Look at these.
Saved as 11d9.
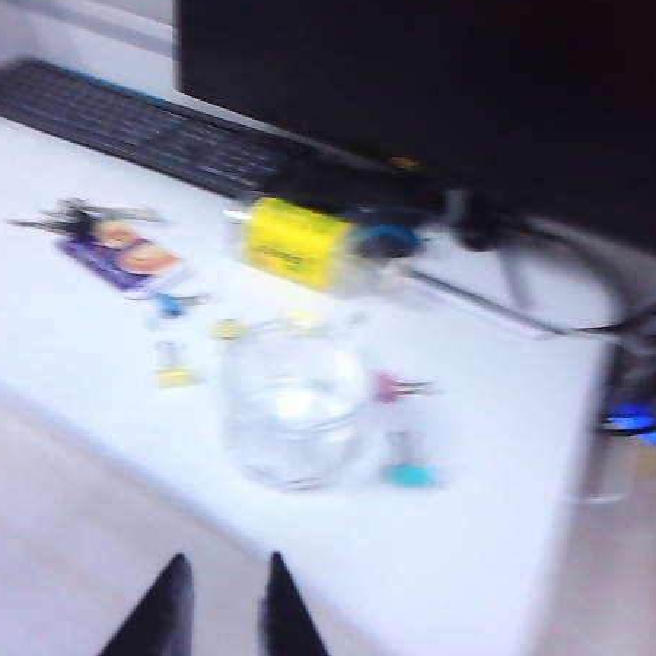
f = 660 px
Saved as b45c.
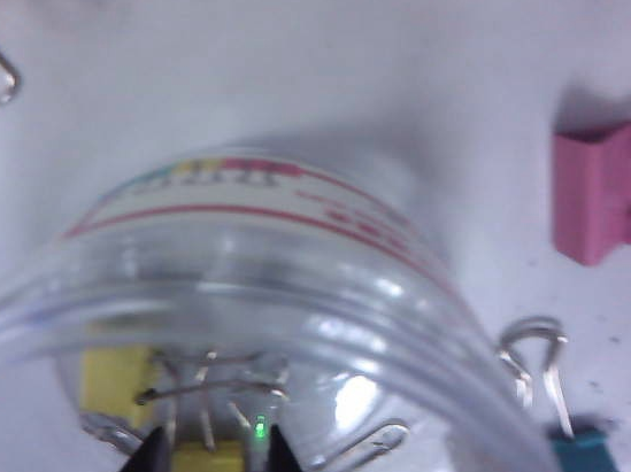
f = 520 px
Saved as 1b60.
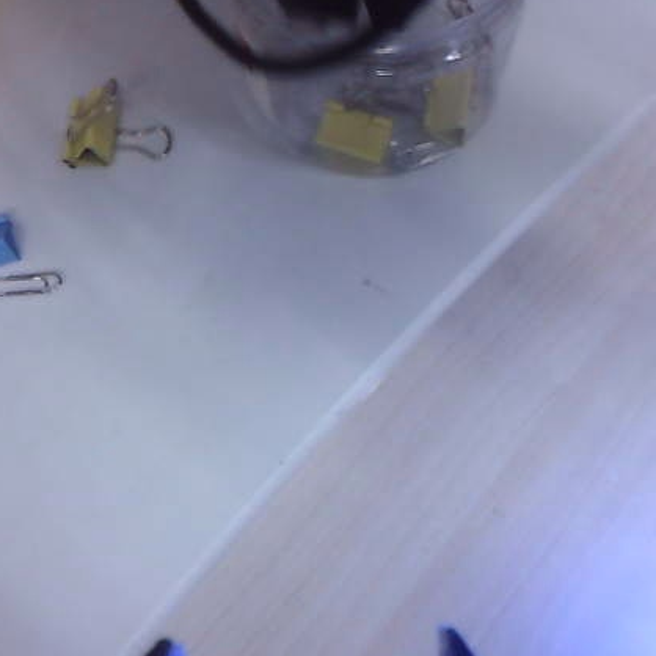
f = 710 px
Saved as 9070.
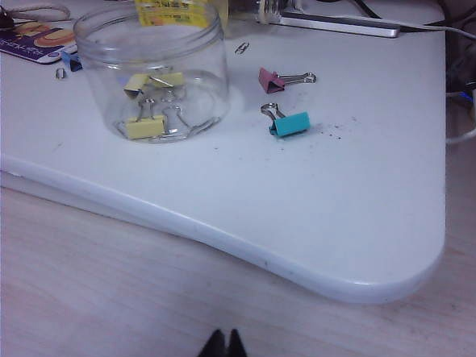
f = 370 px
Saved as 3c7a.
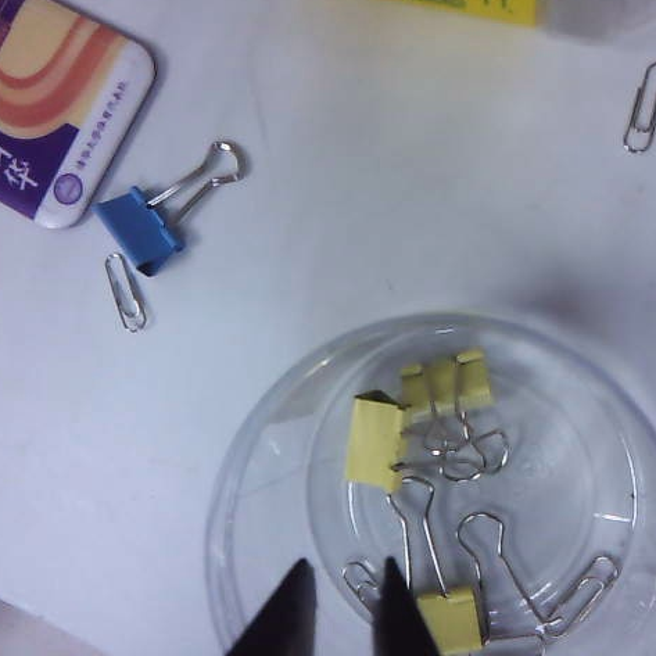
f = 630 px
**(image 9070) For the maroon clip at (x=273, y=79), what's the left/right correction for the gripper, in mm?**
13 right

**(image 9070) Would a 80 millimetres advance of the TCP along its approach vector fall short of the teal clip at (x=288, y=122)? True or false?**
true

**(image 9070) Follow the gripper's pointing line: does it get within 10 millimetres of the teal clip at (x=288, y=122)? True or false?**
false

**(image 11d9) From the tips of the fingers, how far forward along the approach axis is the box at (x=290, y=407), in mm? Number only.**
312

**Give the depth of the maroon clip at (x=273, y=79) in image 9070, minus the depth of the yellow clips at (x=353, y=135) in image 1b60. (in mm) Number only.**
44

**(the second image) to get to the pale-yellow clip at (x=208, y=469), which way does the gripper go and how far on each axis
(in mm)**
7 left, 39 down and 19 forward

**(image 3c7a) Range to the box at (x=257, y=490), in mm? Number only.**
198

